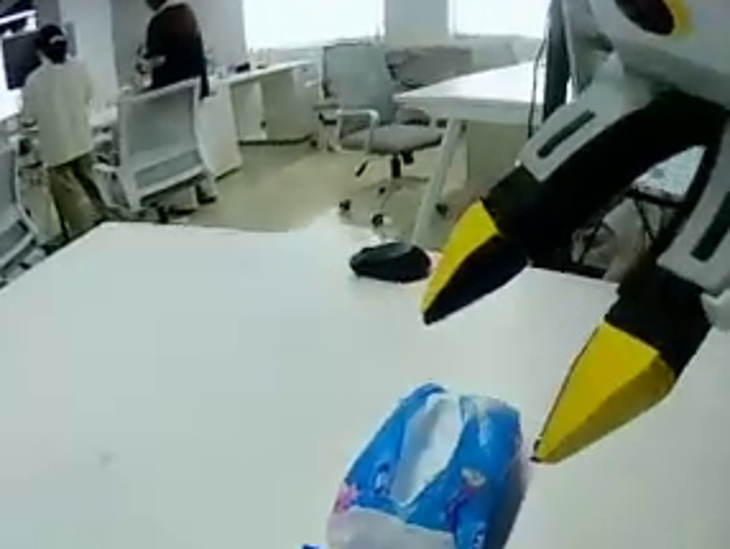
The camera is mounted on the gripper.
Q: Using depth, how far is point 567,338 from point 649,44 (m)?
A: 0.411 meters
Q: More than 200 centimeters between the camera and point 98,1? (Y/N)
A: Y
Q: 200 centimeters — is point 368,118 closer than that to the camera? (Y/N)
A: N
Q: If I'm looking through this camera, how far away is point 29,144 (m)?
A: 2.630 meters
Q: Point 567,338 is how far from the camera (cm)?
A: 50.8 centimeters
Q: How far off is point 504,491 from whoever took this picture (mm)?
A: 349 millimeters
